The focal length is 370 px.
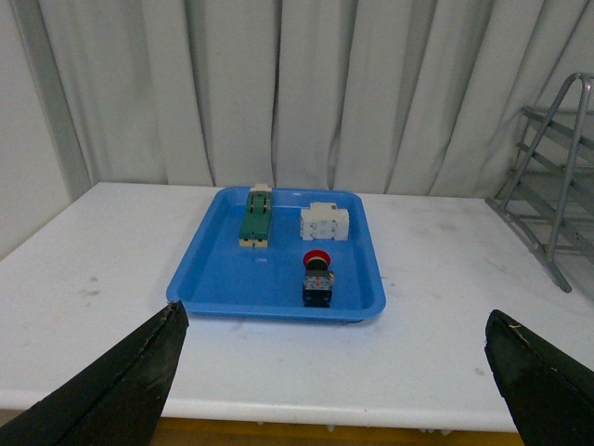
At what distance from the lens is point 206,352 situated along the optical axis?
0.41 metres

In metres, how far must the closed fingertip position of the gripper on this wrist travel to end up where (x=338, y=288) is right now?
0.41

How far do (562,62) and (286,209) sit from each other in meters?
0.51

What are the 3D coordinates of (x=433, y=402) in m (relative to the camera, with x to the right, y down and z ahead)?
(0.135, 0.172, 0.363)

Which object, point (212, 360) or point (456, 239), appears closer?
point (212, 360)

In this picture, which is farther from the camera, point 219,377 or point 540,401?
point 219,377

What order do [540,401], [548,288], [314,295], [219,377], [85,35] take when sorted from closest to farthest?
[540,401] < [219,377] < [314,295] < [548,288] < [85,35]

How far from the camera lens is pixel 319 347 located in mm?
419

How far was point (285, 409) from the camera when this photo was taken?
35.5 centimetres

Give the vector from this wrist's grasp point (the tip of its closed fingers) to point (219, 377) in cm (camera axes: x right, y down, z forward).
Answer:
(-8.8, 13.2, 27.8)

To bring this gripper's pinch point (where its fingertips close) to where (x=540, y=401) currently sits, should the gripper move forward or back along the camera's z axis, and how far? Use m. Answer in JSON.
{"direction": "back", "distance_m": 0.022}

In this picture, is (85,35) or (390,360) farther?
(85,35)

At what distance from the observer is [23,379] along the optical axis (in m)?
0.37

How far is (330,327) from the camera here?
0.44 m

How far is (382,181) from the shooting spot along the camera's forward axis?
72.5 cm

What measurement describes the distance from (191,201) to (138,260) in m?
0.20

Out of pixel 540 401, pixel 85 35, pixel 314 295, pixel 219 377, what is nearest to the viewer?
pixel 540 401

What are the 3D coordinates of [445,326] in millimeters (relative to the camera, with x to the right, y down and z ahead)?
(182, 120, 452)

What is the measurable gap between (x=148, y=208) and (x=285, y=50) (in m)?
0.37

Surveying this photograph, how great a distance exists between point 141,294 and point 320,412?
10.83 inches

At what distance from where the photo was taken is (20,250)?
0.56m

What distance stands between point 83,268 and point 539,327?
24.06 inches

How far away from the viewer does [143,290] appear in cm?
49.0

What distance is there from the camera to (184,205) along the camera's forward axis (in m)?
0.69

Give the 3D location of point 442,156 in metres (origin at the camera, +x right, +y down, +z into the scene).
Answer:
(0.277, -0.137, 0.702)

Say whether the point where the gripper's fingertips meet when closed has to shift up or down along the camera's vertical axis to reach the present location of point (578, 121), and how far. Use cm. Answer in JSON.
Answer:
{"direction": "up", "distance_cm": 16.8}

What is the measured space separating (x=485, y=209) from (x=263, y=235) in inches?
17.72
